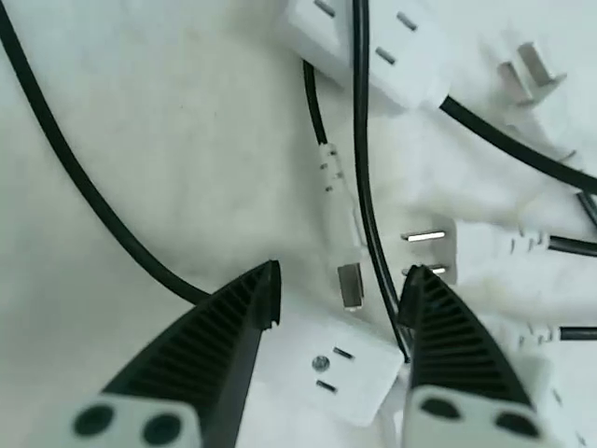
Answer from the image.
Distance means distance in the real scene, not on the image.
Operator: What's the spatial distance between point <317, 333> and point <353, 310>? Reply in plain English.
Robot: Estimated: 2.0 cm.
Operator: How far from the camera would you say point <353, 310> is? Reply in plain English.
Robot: It's 15.5 cm away.
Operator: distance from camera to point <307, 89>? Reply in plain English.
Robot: It's roughly 14.8 cm from the lens.
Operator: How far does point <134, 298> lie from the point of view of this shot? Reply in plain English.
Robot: It's about 15.0 cm away.
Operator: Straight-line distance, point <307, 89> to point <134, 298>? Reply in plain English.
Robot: Around 9.6 cm.
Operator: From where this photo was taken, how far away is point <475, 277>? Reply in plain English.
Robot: 15.8 cm.
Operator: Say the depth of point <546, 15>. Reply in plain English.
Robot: Roughly 15.2 cm from the viewpoint.
